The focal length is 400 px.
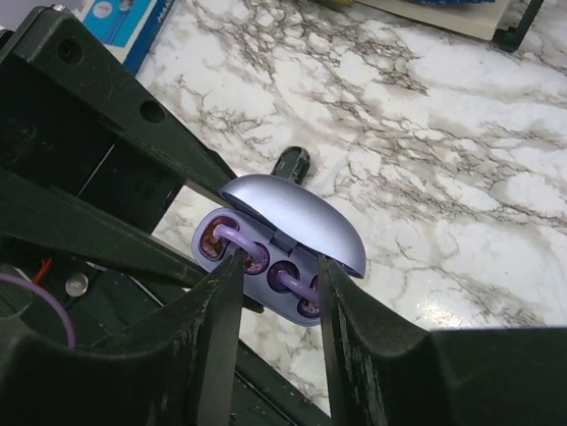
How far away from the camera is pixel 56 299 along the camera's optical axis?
50.0cm

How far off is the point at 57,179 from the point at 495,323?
0.425 m

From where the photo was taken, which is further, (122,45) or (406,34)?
(122,45)

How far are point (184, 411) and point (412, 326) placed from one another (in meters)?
0.047

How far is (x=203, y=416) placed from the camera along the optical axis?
0.279ft

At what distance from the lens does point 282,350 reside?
444 mm

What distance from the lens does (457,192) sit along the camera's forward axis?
45.8 centimetres

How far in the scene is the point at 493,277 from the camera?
1.395 feet

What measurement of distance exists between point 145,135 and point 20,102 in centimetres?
4.1

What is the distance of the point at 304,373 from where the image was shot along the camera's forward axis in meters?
0.433

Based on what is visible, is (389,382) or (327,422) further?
(327,422)

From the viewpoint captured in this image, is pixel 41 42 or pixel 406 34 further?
pixel 406 34

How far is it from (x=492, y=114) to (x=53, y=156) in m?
0.483

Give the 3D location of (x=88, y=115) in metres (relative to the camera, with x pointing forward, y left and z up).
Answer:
(0.150, 0.073, 0.036)

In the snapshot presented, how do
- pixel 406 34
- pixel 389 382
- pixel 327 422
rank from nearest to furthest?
pixel 389 382 → pixel 327 422 → pixel 406 34

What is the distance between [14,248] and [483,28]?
0.617 metres

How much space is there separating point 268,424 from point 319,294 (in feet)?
1.140

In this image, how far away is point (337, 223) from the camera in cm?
14.2

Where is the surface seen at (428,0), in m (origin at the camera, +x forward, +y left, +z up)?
(0.474, -0.175, 0.257)

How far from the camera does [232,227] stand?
0.156 meters

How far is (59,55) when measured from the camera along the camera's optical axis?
0.134 meters

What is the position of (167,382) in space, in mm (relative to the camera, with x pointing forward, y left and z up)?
(63, 18, -26)

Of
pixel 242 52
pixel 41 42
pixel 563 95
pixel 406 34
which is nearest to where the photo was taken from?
pixel 41 42
